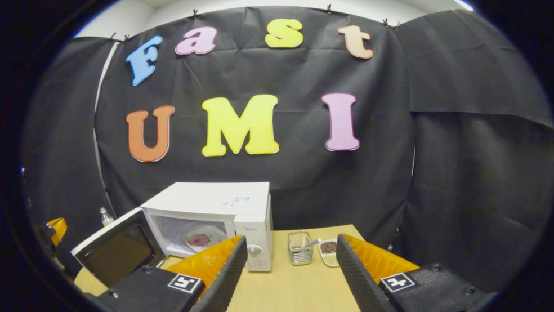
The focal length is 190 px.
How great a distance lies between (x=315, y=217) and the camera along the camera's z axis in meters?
0.83

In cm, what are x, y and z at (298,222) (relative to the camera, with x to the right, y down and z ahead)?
(10.4, 37.6, 83.4)

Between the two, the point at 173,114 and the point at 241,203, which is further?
the point at 173,114

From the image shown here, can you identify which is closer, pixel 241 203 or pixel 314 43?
pixel 241 203

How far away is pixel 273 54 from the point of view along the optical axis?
714 millimetres

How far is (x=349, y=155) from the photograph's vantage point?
0.79m

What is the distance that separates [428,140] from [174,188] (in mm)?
1173

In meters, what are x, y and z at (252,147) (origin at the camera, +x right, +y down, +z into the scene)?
(-0.108, -0.042, 0.790)

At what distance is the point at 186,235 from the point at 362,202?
83.0cm

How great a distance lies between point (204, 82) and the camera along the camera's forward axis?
723mm

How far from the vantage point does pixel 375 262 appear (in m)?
0.08

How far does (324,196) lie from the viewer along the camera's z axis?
816 millimetres

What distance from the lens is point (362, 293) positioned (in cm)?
6.2

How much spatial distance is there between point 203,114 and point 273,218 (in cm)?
65.3

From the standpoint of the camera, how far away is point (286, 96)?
76.1 cm

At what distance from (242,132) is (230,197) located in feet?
1.16

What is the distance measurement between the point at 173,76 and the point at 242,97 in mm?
382

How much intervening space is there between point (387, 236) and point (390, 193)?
0.37 meters

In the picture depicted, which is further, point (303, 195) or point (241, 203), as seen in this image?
point (303, 195)

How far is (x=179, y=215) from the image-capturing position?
0.43 m

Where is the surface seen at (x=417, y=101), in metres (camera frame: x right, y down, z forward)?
(0.701, -0.332, 0.666)
